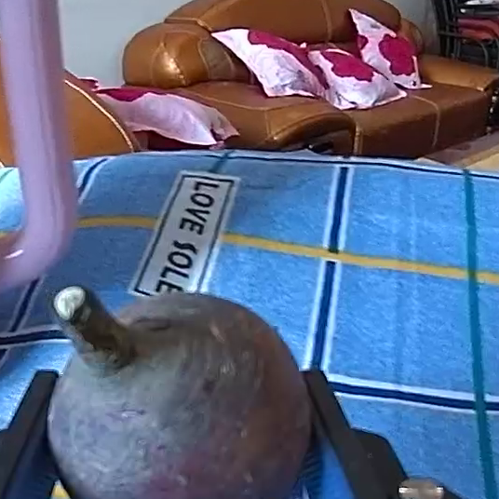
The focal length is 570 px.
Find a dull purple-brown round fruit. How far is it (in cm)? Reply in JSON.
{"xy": [182, 433], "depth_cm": 8.2}
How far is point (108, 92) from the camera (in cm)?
149.7
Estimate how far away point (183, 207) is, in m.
0.324
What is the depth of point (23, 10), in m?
0.194
